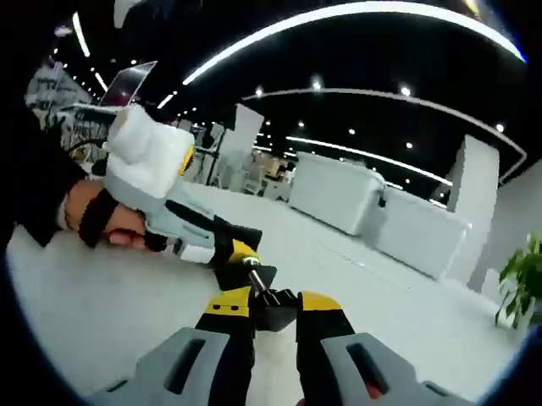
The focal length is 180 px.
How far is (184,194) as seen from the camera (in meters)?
0.181

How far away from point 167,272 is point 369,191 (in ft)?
2.301

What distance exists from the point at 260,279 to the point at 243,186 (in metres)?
3.564

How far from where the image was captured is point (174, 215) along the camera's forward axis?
0.142 meters

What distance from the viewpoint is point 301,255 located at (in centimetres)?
32.7

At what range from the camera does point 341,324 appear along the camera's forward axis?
0.065 m

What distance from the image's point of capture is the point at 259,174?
11.175 ft

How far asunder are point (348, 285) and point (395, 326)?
11.1 centimetres

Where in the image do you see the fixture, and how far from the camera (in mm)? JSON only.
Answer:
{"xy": [254, 277], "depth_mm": 133}

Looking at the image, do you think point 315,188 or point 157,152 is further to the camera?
point 315,188

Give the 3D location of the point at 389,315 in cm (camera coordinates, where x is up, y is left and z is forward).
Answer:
(-16.5, -16.4, 18.6)

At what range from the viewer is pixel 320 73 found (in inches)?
99.25

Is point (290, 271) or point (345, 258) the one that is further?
point (345, 258)

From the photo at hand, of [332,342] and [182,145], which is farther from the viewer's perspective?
[182,145]

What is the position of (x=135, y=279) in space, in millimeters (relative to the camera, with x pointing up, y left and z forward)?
(-66, 123, 106)

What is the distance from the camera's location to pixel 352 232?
2.286ft

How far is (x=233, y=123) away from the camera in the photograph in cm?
190.3

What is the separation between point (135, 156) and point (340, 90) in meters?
3.357
